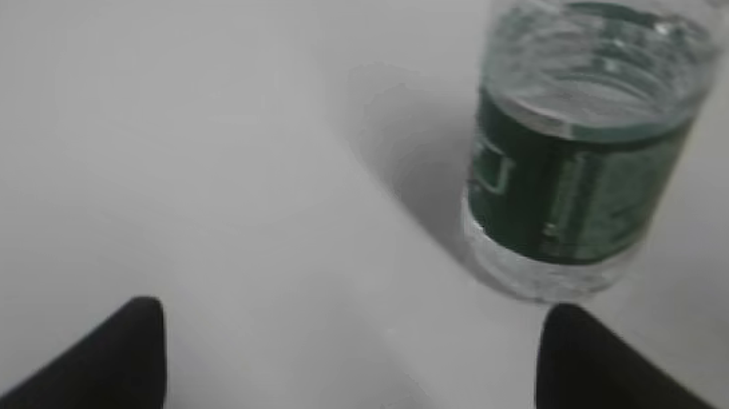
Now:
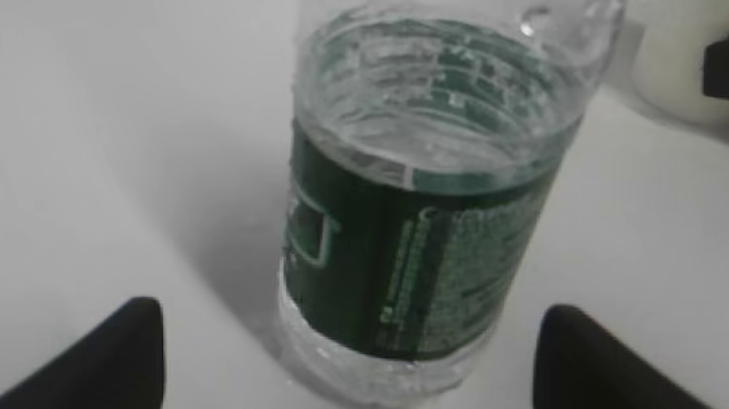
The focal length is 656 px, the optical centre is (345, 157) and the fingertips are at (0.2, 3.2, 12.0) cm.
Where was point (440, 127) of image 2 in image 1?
[597, 88]
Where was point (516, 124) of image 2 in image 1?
[663, 84]
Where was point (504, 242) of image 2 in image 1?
[646, 177]
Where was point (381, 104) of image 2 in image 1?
[549, 72]
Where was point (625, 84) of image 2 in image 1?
out of view
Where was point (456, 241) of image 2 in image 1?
[606, 176]
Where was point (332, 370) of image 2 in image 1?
[506, 272]
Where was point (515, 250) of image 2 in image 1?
[656, 182]
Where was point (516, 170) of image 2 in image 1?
[658, 122]
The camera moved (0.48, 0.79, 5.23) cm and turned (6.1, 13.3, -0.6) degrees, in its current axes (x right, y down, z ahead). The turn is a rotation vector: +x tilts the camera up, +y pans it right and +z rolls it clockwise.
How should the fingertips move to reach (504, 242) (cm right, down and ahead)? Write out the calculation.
Match in image 1: (646, 177)
Lens distortion: small, but there's too little parallax to triangulate reliably
Depth ≈ 13.4 cm
Right of the camera = (x − centre x) × depth ÷ focal length = (504 − 345) × 13.4 ÷ 656 = 3.2 cm
Down from the camera = (y − centre y) × depth ÷ focal length = (242 − 157) × 13.4 ÷ 656 = 1.7 cm
Offset = (right, down, depth) − fingertips = (3.2, 1.7, 13.4) − (0.2, 3.2, 12.0) = (3.0, -1.5, 1.4) cm
Between the fingers? no
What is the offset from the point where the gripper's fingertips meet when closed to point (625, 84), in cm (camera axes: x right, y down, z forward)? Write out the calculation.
Match in image 1: out of view, so can't triangulate
Depth ≈ 31.2 cm
Right of the camera = (x − centre x) × depth ÷ focal length = (625 − 345) × 31.2 ÷ 656 = 13.3 cm
Down from the camera = (y − centre y) × depth ÷ focal length = (84 − 157) × 31.2 ÷ 656 = -3.5 cm
Offset = (right, down, depth) − fingertips = (13.3, -3.5, 31.2) − (0.2, 3.2, 12.0) = (13.1, -6.7, 19.2) cm
Between the fingers? no
